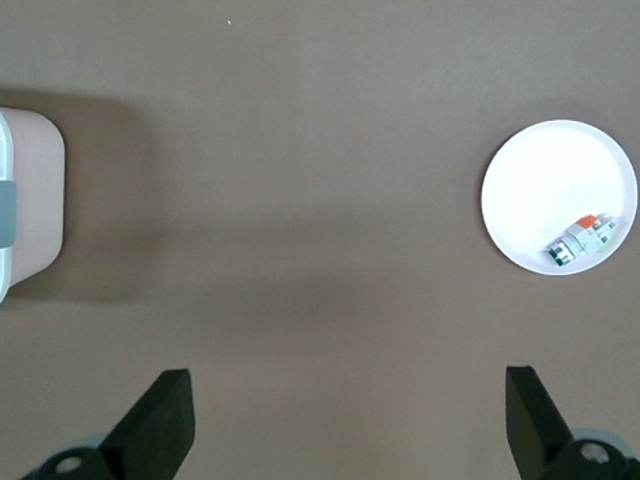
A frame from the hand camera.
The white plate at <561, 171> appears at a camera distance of 25 inches.
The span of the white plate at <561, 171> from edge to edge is 7 inches.
